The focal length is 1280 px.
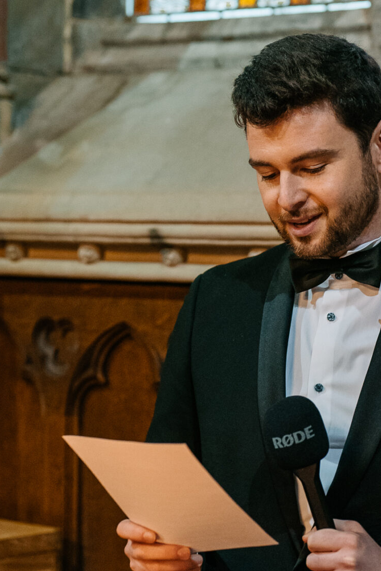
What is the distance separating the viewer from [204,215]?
291cm

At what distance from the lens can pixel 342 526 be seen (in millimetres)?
1628

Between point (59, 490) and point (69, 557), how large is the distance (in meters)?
0.18

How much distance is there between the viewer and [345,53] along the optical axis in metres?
1.79

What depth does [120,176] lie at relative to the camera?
10.4 ft

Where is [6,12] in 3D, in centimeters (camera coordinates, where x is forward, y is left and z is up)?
(352, 49, 74)

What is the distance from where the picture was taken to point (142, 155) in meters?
3.19

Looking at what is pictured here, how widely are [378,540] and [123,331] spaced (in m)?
1.56

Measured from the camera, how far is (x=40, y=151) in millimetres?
3466

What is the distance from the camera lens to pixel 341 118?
177cm

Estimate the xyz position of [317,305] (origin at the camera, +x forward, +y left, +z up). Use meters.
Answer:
(1.90, -0.19, -0.03)

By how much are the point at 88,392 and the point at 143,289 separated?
13.4 inches

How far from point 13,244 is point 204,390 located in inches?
59.9

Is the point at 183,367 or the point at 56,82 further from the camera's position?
the point at 56,82

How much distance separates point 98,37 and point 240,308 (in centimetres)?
188

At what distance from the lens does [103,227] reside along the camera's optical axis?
310 cm

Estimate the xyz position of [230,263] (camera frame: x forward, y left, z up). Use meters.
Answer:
(2.01, -0.06, 0.03)

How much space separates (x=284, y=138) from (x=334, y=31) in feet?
4.87

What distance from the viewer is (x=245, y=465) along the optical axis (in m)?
1.84
